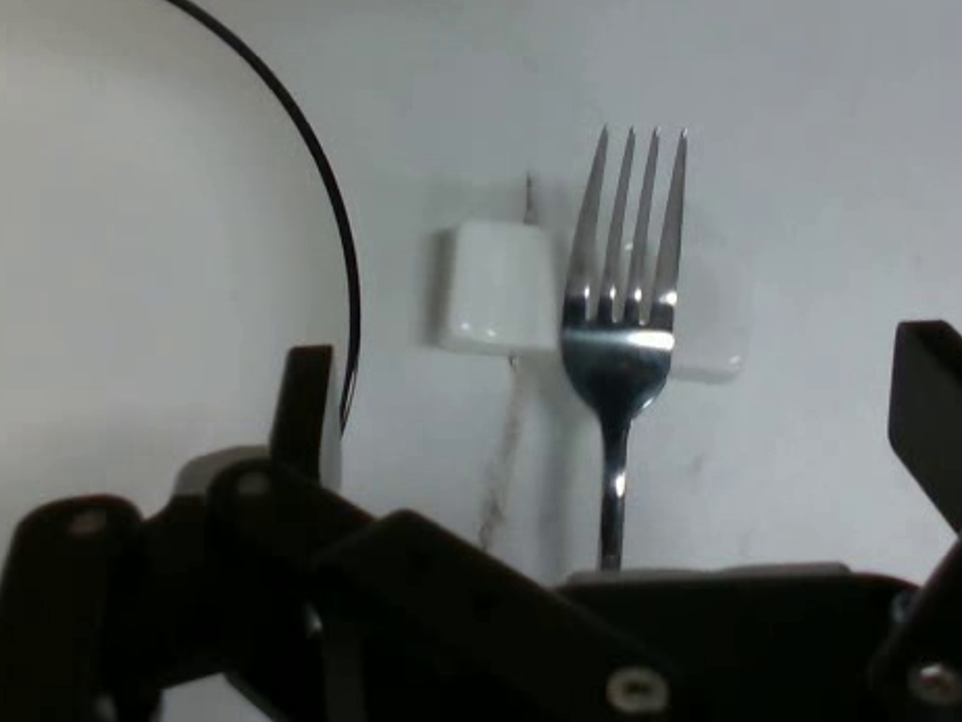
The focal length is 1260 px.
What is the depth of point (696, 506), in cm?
31.9
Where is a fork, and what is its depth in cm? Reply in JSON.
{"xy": [617, 336], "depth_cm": 30.4}
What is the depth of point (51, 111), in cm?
32.5
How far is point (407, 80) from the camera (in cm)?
34.2
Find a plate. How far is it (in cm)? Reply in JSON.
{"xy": [46, 234], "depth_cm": 32.2}
